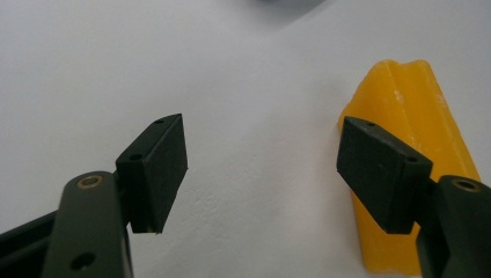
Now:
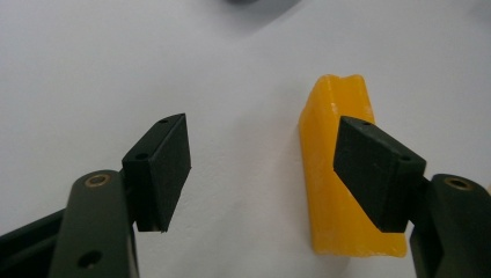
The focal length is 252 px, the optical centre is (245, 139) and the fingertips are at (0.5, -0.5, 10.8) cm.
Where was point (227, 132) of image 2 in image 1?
[257, 132]
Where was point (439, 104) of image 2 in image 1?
out of view
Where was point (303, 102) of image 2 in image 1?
[348, 96]
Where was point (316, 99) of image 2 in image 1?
[371, 88]
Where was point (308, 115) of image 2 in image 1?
[358, 108]
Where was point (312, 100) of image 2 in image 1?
[363, 90]
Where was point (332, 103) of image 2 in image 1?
[395, 91]
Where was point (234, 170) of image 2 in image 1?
[268, 173]
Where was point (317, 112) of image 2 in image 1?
[374, 103]
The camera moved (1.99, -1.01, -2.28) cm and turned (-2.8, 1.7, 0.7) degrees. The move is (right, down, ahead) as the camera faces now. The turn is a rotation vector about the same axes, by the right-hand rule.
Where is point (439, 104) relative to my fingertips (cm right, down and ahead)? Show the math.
Same point in image 1: out of view, so can't triangulate
Depth ≈ 23.8 cm
Right of the camera ≈ 18.5 cm
Down from the camera ≈ -3.3 cm
Offset = (right, down, depth) − fingertips = (18.5, -3.3, 23.8) − (0.5, -0.5, 10.8) = (18.0, -2.8, 13.0) cm
Between the fingers? no
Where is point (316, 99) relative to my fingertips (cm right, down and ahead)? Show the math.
Same point in image 1: (371, 88)
Lens distortion: small
With the camera's turn undone = (371, 88) rotated by (2.8, -1.7, -0.7) degrees = (362, 74)
Parallax in x = 362 − 316 = 46 px
Pixels from centre = 362 − 245 = 117 px
Depth = (focal length × move right − pixels from centre × move ahead) / parallax = (252 × 1.99 − 117 × (-2.28)) / 46 = (501.48 − (-266.76)) / 46 = 768.24 / 46 = 16.7 cm
Right of the camera = (x − centre x) × depth / focal length = (316 − 245) × 16.7 / 252 = 4.7 cm
Down from the camera = (y − centre y) × depth / focal length = (99 − 139) × 16.7 / 252 = -2.7 cm
Offset = (right, down, depth) − fingertips = (4.7, -2.7, 16.7) − (0.5, -0.5, 10.8) = (4.2, -2.2, 5.9) cm
Between the fingers? no
